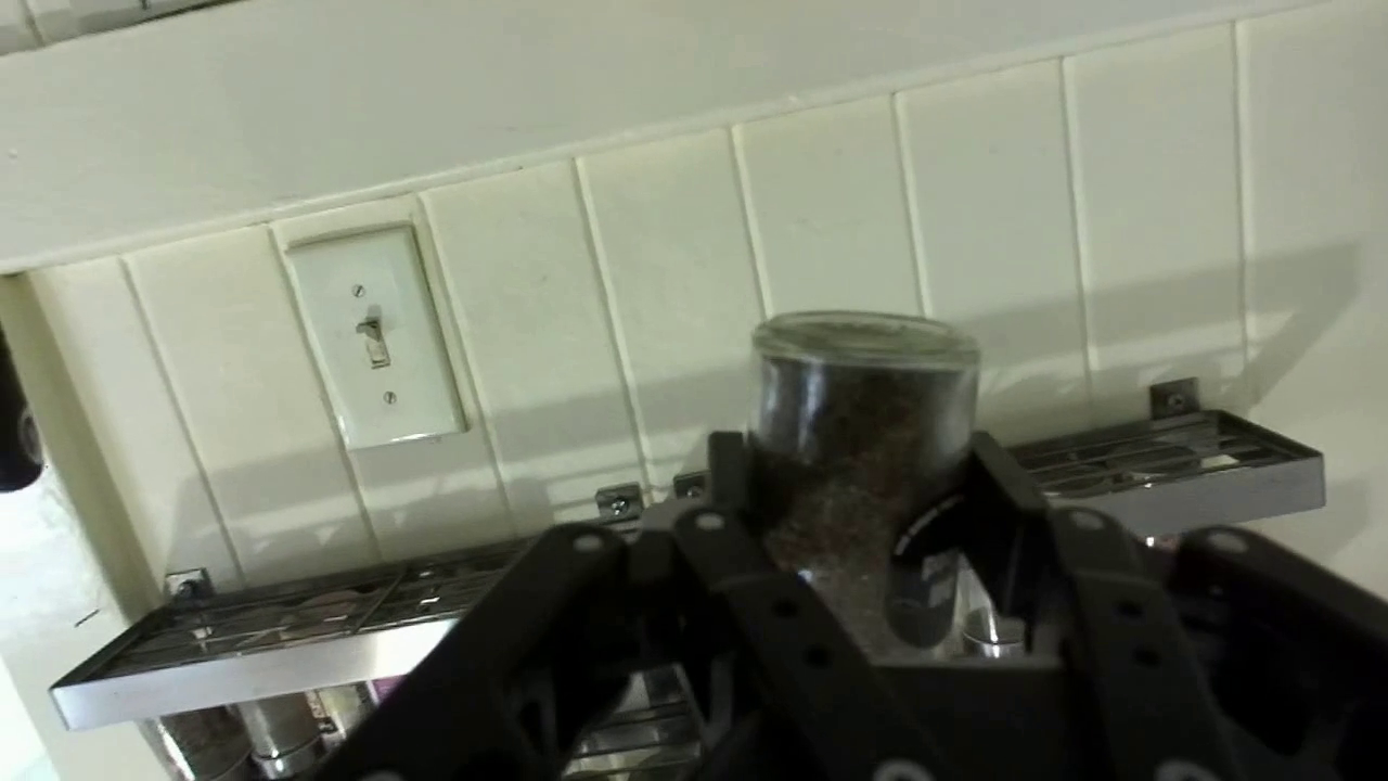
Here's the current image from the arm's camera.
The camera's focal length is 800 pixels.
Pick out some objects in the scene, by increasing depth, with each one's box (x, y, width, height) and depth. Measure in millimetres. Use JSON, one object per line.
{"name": "metal wire rack", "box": [1010, 410, 315, 126], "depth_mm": 358}
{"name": "metal wire rack", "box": [93, 543, 429, 133], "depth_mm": 422}
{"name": "white light switch", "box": [285, 227, 180, 222], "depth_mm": 429}
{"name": "metal wire rack", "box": [565, 668, 137, 113], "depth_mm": 470}

